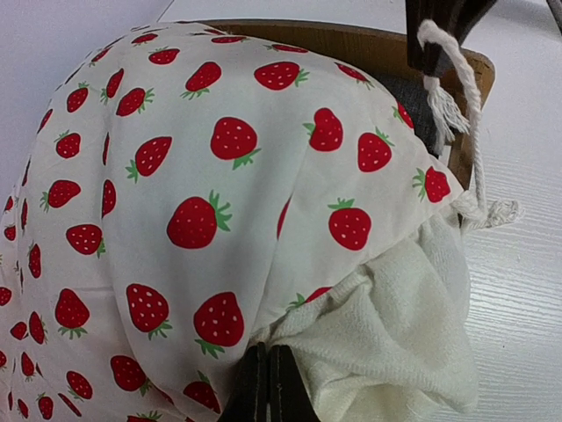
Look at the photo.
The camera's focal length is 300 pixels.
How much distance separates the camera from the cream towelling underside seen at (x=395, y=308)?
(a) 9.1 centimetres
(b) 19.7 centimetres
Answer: (a) 9.1 centimetres
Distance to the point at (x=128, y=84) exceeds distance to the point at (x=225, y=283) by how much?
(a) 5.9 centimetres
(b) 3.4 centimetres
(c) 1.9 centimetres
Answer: (b) 3.4 centimetres
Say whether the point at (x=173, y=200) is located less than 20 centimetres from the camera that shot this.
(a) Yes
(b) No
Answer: (a) Yes
